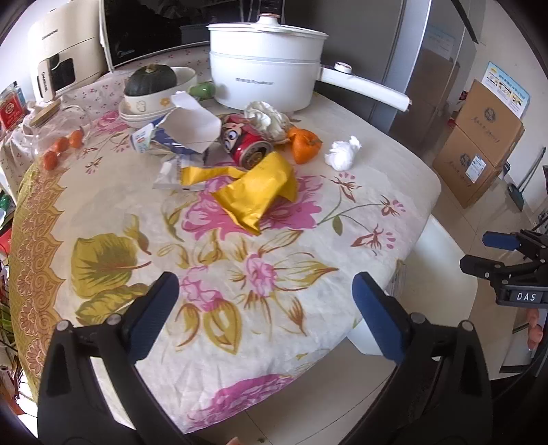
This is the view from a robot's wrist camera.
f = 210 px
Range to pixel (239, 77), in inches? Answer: Pixel (239, 77) sits about 11.8 inches away.
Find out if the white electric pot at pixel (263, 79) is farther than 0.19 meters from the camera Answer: yes
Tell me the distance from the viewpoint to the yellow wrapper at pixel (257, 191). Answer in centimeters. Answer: The camera is 21.4 centimeters from the yellow wrapper at pixel (257, 191).
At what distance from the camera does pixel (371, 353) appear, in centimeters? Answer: Looks like 35.6 centimeters.
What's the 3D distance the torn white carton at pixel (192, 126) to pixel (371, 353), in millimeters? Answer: Roughly 549 millimeters in a straight line.
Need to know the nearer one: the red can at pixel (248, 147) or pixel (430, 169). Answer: That's the red can at pixel (248, 147).
